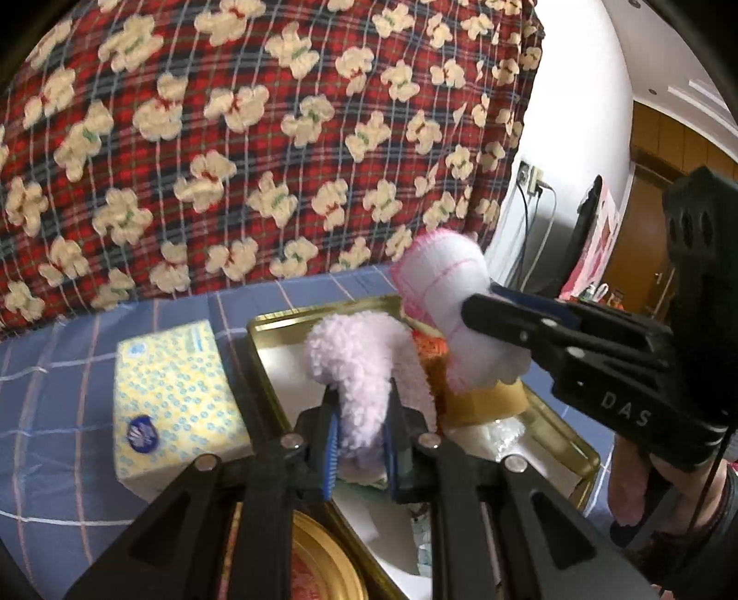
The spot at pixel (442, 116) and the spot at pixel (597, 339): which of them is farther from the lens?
the spot at pixel (442, 116)
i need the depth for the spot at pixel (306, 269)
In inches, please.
approx. 17.3 inches
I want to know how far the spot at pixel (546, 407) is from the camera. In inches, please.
approx. 8.0 inches
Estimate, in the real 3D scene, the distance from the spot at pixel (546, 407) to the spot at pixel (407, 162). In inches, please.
approx. 16.0 inches
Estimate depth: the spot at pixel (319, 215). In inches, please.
approx. 15.6 inches
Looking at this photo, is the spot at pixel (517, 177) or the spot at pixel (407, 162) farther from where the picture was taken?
the spot at pixel (517, 177)
